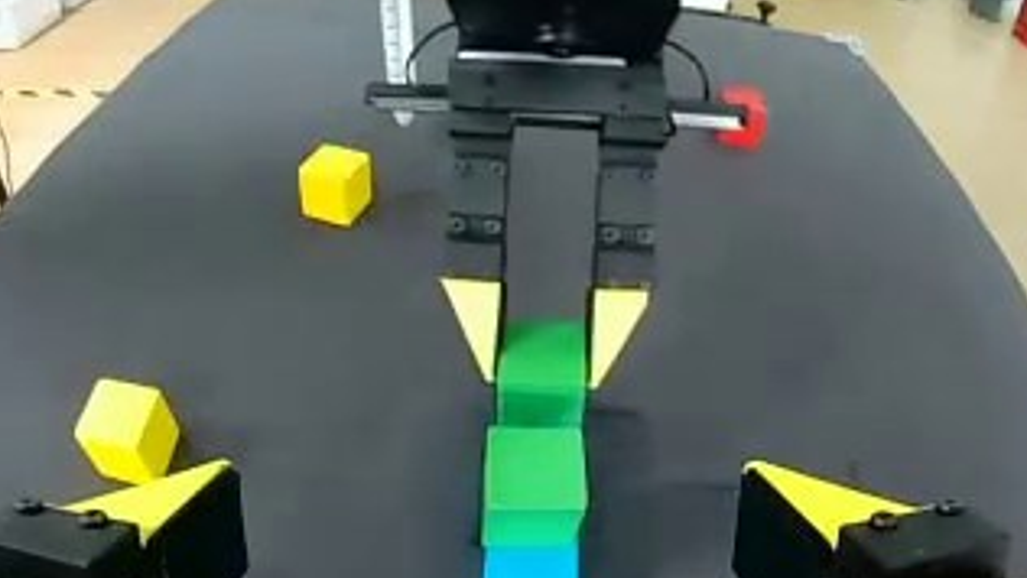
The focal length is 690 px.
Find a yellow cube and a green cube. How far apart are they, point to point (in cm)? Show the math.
Yellow cube: at (128, 427), depth ≈ 22.4 cm
Green cube: at (534, 508), depth ≈ 18.9 cm
Offset in the image plane ≈ 15.2 cm
Depth offset = 22.4 − 18.9 = 3.5 cm
Total distance = √(offset in the image plane² + depth offset²) = √(15.2² + 3.5²) = 15.6 cm
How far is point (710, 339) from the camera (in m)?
0.325
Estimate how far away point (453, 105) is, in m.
0.233
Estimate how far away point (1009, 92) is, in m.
2.611
